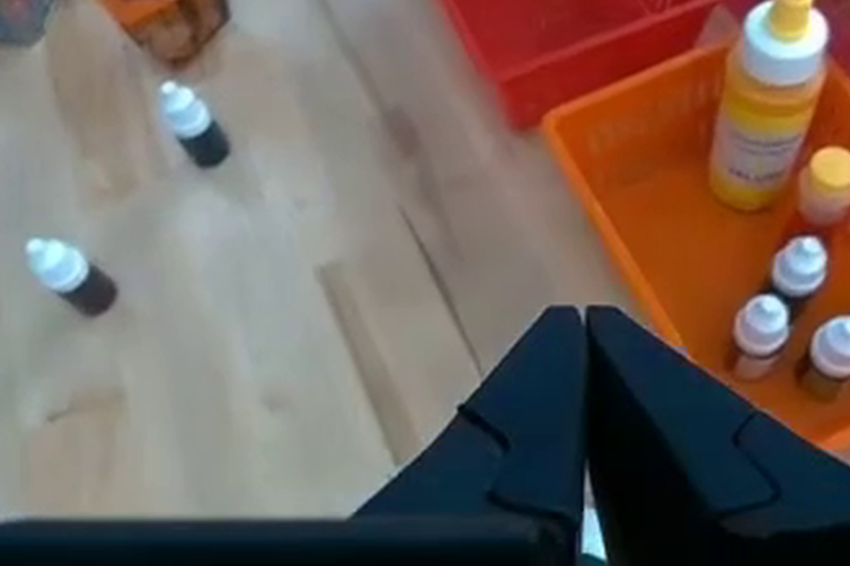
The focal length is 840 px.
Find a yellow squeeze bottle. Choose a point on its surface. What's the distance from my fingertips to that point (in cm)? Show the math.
Where the fingertips would meet: at (596, 352), depth ≈ 10.9 cm
Yellow squeeze bottle: at (773, 89), depth ≈ 28.5 cm
Ahead = object depth - fingertip depth = 28.5 - 10.9 = 17.6 cm
Right of the fingertips ≈ 7.7 cm
Down from the fingertips ≈ -5.9 cm
Straight-line distance = sqrt(ahead^2 + right^2 + down^2) = sqrt(17.6^2 + 7.7^2 + (-5.9)^2) = 20.1 cm
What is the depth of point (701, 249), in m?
0.347
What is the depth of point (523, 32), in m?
0.416
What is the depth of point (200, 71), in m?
0.423
